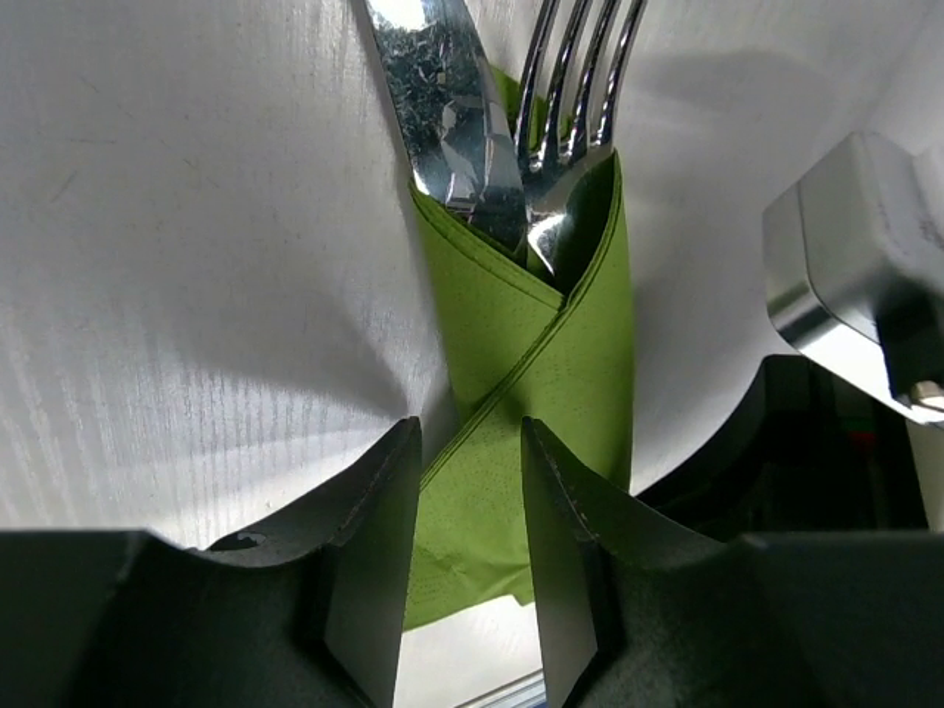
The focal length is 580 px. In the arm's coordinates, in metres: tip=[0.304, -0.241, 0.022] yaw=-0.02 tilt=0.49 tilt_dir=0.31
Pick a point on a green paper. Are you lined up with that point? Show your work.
Green paper: pixel (469, 472)
Where the gripper would land: (461, 417)
Offset right in the image ~ 0.000 m
Offset up in the image ~ -0.022 m
Image right, in the arm's axes = (cos(yaw), sin(yaw)) = (cos(-0.02), sin(-0.02)) = (1.000, -0.020)
Image up, in the arm's axes = (-sin(yaw), cos(yaw)) = (0.020, 1.000)
Move = offset right * image right + offset up * image up = 0.000 * (1.000, -0.020) + (-0.022) * (0.020, 1.000) = (0.000, -0.022) m
New position = tip + move = (0.304, -0.241) + (0.000, -0.022) = (0.304, -0.263) m
Distance to move = sqrt(0.000**2 + (-0.022)**2) = 0.022 m
Lined up (within 0.02 m)? 0.022 >= 0.02, so no
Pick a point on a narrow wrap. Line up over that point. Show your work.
Narrow wrap: pixel (568, 347)
Where the gripper would land: (461, 417)
Offset right in the image ~ 0.027 m
Offset up in the image ~ 0.018 m
Image right, in the arm's axes = (cos(yaw), sin(yaw)) = (cos(-0.02), sin(-0.02)) = (1.000, -0.020)
Image up, in the arm's axes = (-sin(yaw), cos(yaw)) = (0.020, 1.000)
Move = offset right * image right + offset up * image up = 0.027 * (1.000, -0.020) + 0.018 * (0.020, 1.000) = (0.027, 0.017) m
New position = tip + move = (0.304, -0.241) + (0.027, 0.017) = (0.331, -0.224) m
Distance to move = sqrt(0.027**2 + 0.017**2) = 0.032 m
Already lined up (within 0.02 m)? 0.032 >= 0.02, so no
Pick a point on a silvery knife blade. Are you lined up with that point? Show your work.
Silvery knife blade: pixel (443, 103)
Where the gripper would land: (461, 417)
Offset right in the image ~ -0.001 m
Offset up in the image ~ 0.078 m
Image right, in the arm's axes = (cos(yaw), sin(yaw)) = (cos(-0.02), sin(-0.02)) = (1.000, -0.020)
Image up, in the arm's axes = (-sin(yaw), cos(yaw)) = (0.020, 1.000)
Move = offset right * image right + offset up * image up = -0.001 * (1.000, -0.020) + 0.078 * (0.020, 1.000) = (0.001, 0.078) m
New position = tip + move = (0.304, -0.241) + (0.001, 0.078) = (0.305, -0.163) m
Distance to move = sqrt(0.001**2 + 0.078**2) = 0.078 m
Lined up (within 0.02 m)? 0.078 >= 0.02, so no
